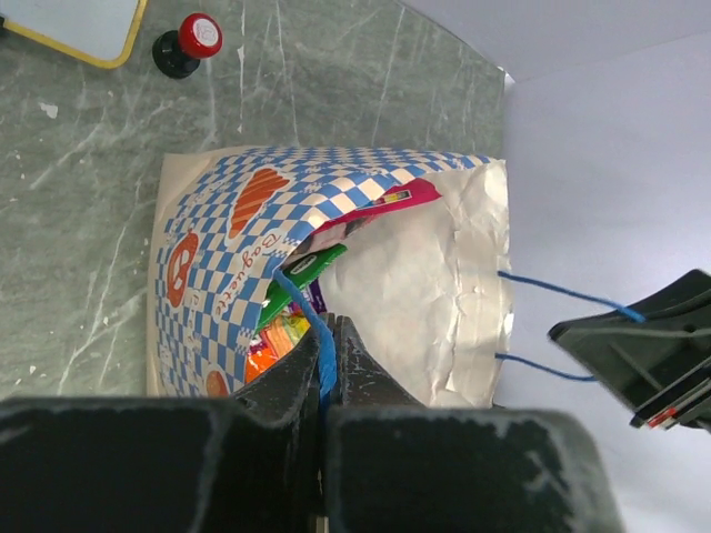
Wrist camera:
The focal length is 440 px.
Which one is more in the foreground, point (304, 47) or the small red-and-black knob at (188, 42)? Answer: small red-and-black knob at (188, 42)
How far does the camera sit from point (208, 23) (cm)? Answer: 38.3
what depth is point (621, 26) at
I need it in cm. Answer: 70.3
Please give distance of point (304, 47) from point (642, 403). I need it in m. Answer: 0.519
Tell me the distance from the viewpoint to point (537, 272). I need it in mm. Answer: 898
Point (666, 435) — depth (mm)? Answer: 741
